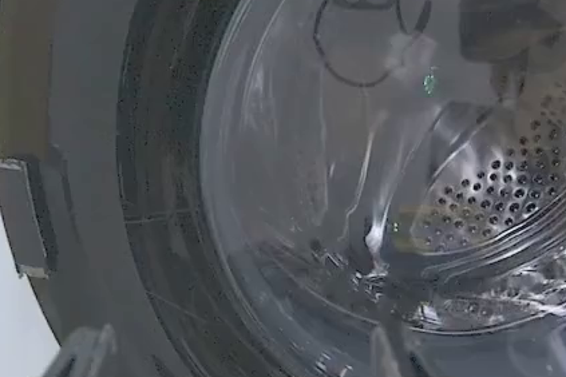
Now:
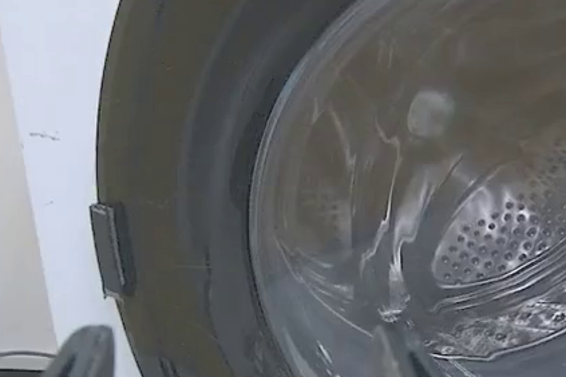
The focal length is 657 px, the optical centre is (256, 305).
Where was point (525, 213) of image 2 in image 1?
[512, 173]
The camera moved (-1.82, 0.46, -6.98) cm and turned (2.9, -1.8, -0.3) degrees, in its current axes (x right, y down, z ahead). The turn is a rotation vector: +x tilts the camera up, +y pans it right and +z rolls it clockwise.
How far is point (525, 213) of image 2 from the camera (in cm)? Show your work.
Same point in image 1: (512, 173)
Lens distortion: small
With the camera's turn undone = (512, 173) rotated by (-2.9, 1.8, 0.3) degrees = (534, 207)
Disparity in x = 534 − 525 = 9 px, too small to triangulate
Depth by eye ≈ 42.6 cm
